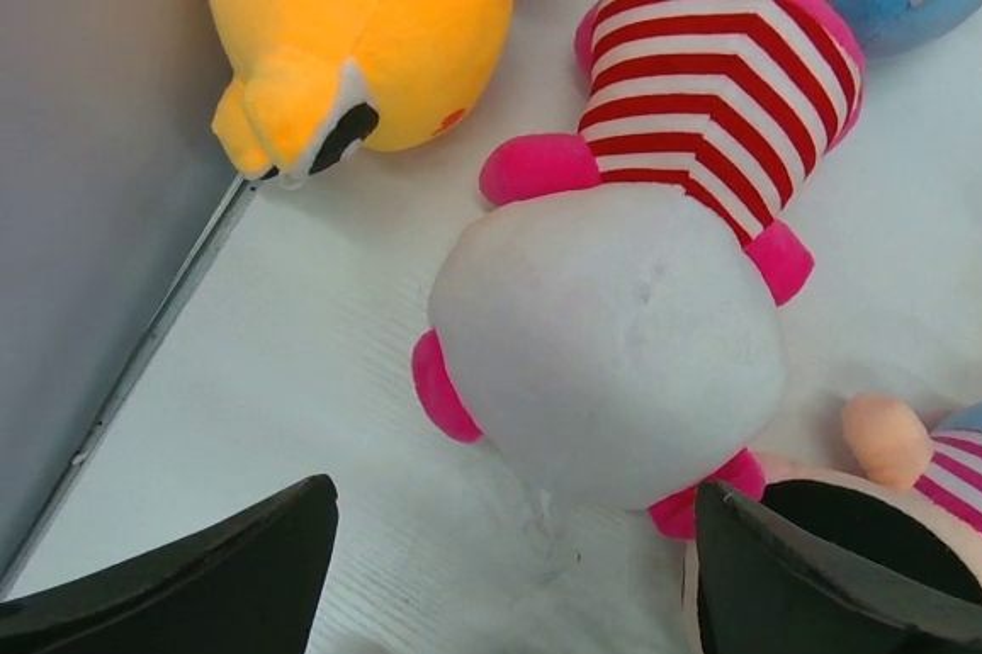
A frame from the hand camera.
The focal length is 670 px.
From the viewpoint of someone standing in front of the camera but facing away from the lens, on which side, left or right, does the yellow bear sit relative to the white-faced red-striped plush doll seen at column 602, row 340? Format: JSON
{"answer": "left"}

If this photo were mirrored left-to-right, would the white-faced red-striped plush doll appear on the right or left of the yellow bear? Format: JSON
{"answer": "left"}

